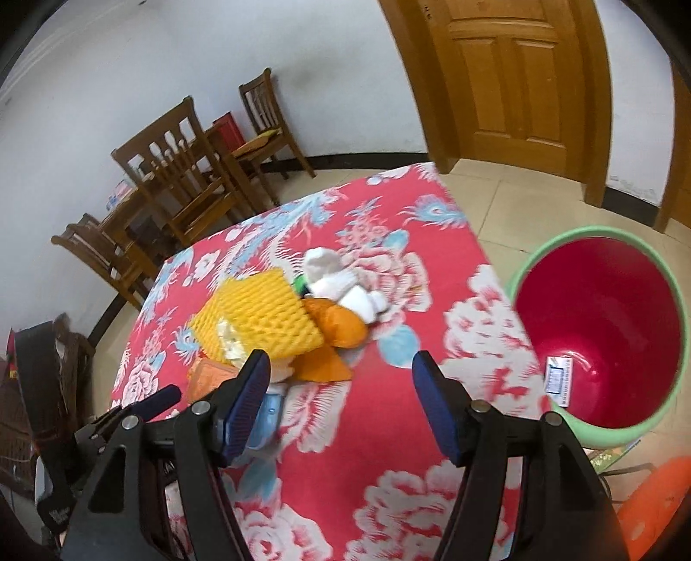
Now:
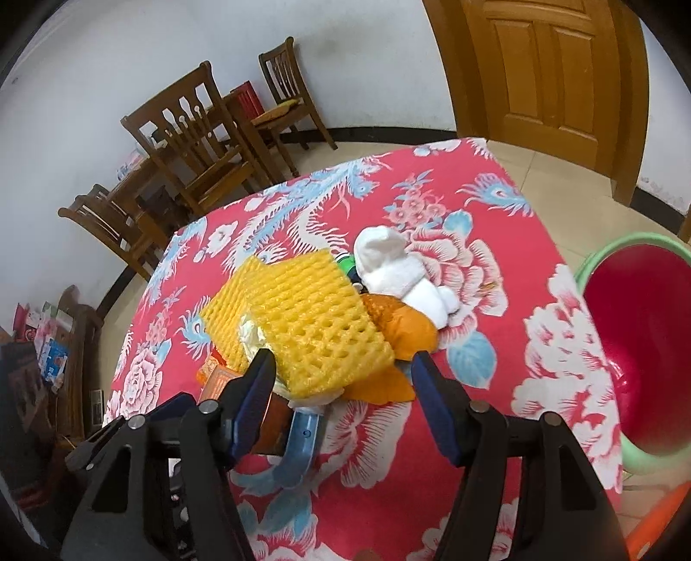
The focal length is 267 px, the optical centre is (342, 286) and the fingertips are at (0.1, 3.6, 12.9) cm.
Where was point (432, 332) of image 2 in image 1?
[361, 326]
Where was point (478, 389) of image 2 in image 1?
[402, 369]
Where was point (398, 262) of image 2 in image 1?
[335, 273]
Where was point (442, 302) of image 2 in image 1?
[371, 303]
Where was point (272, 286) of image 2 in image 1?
[238, 295]
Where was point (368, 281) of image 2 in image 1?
[312, 290]
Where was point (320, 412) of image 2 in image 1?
[281, 393]
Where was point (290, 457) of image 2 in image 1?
[259, 430]
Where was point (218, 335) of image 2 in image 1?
[204, 339]
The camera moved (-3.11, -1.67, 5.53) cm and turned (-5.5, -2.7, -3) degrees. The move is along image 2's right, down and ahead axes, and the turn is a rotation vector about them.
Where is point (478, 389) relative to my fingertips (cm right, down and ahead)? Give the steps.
Same point in image 1: (402, 369)
Lens distortion: too large to triangulate
Depth ~ 14.0 cm
Right of the camera ~ 8.4 cm
Down from the camera ~ 6.4 cm
Offset = (right, down, depth) - fingertips = (8.4, 6.4, 14.0) - (0.1, 3.6, 12.9) = (8.3, 2.8, 1.1) cm
Between the fingers? no
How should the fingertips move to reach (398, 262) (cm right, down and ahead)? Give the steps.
Same point in image 1: (335, 273)
Lens distortion: small
Without the rotation = (335, 273) rotated by (5.5, 2.7, 3) degrees = (349, 247)
Disparity in x = 349 - 398 = -49 px
Pixels from centre = 349 - 342 = 7 px
Depth = (focal length * move right - pixels from centre * move ahead) / disparity = (267 * (-3.11) - 7 * 5.53) / (-49) = (-830.37 - 38.71) / (-49) = -869.08 / (-49) = 17.7 cm
Right of the camera = (x - centre x) * depth / focal length = (398 - 342) * 17.7 / 267 = 3.7 cm
Down from the camera = (y - centre y) * depth / focal length = (262 - 286) * 17.7 / 267 = -1.6 cm
Offset = (right, down, depth) - fingertips = (3.7, -1.6, 17.7) - (0.1, 3.6, 12.9) = (3.6, -5.2, 4.8) cm
Between the fingers? no
